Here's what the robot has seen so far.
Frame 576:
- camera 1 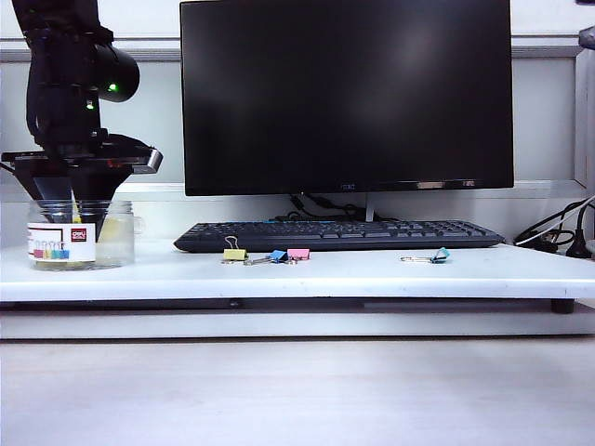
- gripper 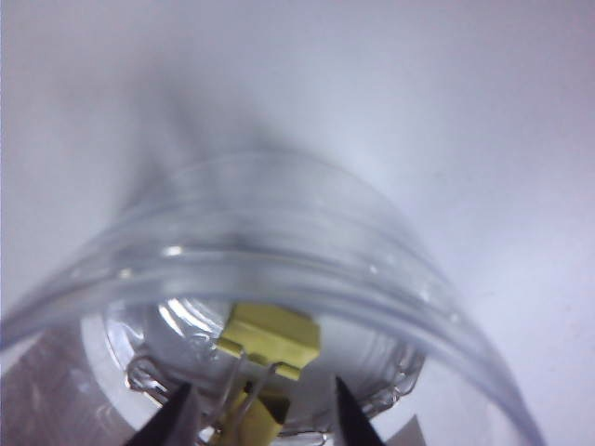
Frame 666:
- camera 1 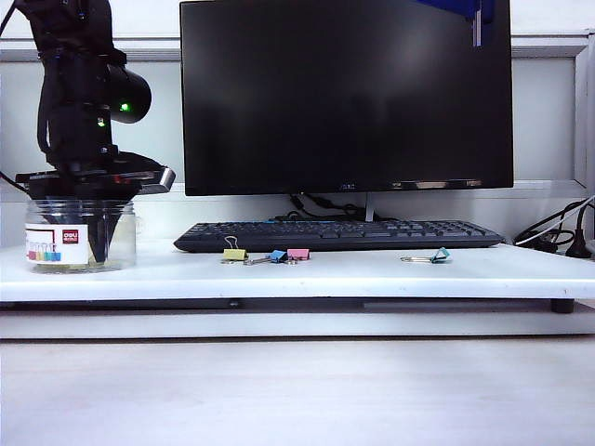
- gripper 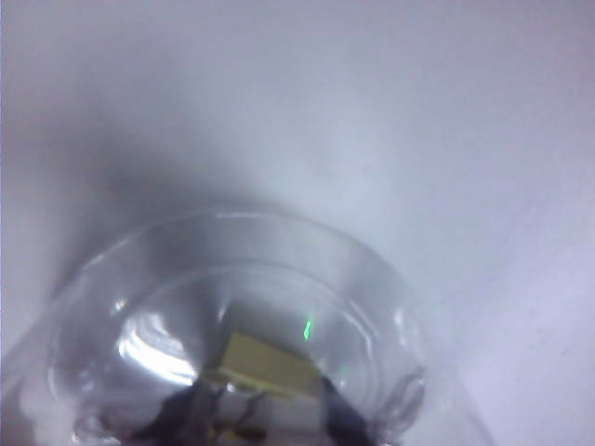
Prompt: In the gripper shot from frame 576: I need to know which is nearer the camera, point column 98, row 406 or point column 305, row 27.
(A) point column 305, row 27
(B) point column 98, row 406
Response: (A) point column 305, row 27

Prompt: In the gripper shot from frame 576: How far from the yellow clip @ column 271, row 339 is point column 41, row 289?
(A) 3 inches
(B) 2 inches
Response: (A) 3 inches

